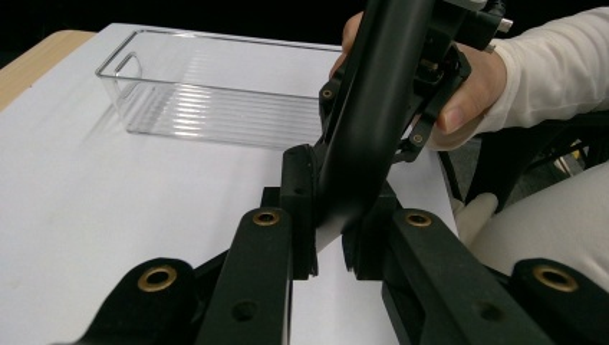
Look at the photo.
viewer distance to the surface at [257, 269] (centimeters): 6.1
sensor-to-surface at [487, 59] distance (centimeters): 22.3
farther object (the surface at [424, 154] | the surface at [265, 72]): surface at [265, 72]
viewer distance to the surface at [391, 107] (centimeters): 7.0
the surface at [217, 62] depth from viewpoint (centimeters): 44.4
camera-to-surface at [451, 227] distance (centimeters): 29.8
